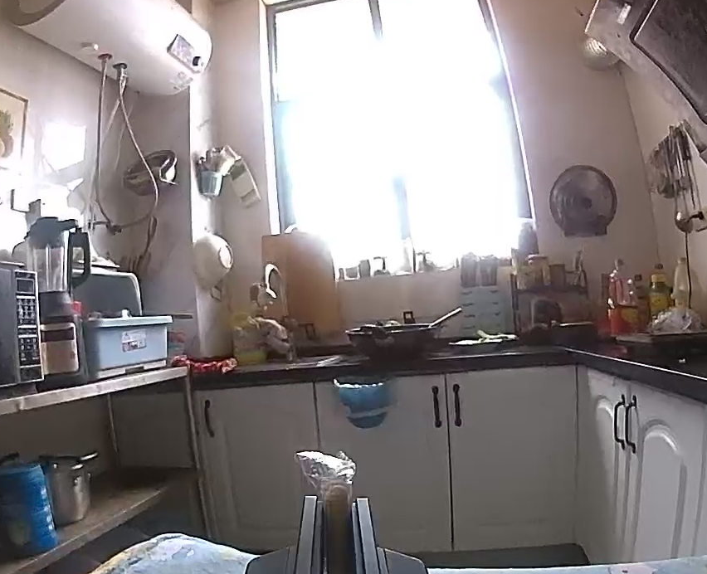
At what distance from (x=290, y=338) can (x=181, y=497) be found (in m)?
0.773

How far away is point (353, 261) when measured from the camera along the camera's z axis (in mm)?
2242

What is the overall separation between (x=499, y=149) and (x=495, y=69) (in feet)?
1.422

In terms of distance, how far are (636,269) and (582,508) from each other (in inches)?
41.31

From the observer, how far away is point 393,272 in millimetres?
2169

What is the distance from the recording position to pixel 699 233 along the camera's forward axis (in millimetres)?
1515

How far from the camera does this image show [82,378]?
1.137 meters

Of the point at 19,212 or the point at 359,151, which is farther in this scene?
the point at 359,151

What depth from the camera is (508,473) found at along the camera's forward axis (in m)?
1.441

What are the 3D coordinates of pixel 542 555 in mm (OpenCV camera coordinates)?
(607, 811, 1354)

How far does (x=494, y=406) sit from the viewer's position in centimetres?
146.5

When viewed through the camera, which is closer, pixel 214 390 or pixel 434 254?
pixel 214 390

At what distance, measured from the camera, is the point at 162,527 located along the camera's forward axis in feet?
4.919

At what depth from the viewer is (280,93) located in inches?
96.60

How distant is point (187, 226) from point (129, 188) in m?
0.292

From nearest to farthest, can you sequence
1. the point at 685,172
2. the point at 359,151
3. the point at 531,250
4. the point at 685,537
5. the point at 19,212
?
the point at 685,537 < the point at 19,212 < the point at 685,172 < the point at 531,250 < the point at 359,151

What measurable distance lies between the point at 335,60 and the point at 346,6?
37.3 cm

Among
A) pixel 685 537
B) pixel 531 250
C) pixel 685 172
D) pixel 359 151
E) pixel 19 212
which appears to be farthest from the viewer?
pixel 359 151

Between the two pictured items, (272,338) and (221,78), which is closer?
(272,338)

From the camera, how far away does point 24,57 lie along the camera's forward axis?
1392 mm

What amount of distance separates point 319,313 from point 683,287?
1.420m

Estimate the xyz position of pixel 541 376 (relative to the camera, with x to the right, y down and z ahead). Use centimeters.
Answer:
(56.9, 25.4, 144.9)

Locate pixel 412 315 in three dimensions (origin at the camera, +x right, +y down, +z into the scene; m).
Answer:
(0.242, 0.115, 2.082)
